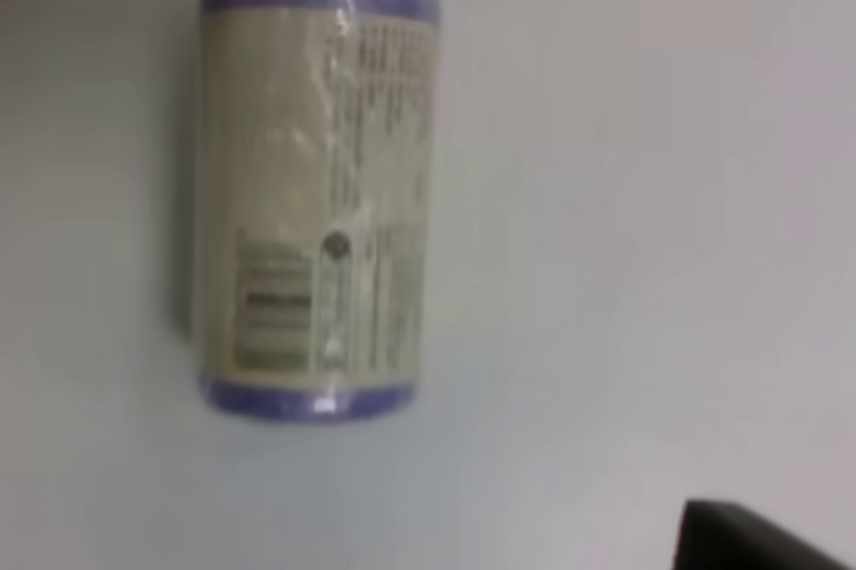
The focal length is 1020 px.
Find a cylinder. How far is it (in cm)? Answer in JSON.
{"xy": [317, 57], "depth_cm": 24.3}
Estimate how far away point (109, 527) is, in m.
0.323
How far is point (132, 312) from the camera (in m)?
0.312
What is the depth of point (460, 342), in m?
0.312
